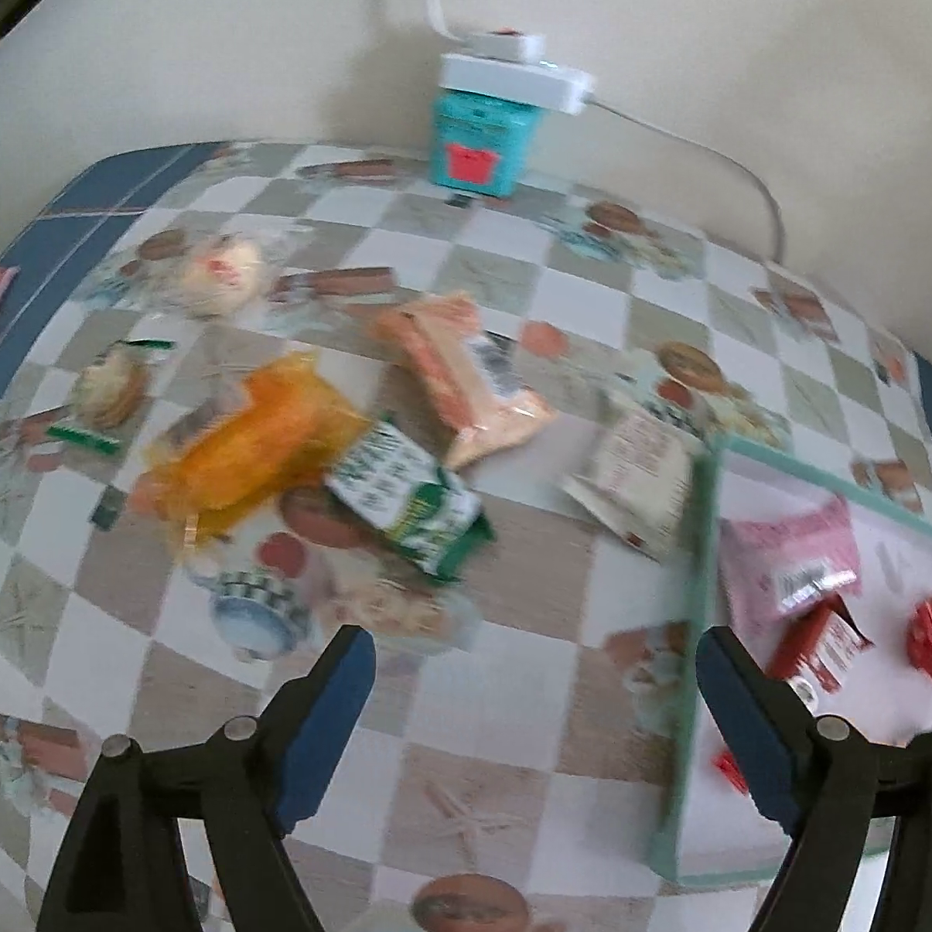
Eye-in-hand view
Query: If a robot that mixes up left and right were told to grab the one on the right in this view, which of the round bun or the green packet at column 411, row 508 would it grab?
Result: the round bun
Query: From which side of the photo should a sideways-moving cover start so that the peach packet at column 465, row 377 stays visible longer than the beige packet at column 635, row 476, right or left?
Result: right
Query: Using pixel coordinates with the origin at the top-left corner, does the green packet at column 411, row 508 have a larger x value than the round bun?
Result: yes
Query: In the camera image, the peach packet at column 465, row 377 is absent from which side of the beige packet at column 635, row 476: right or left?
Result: right
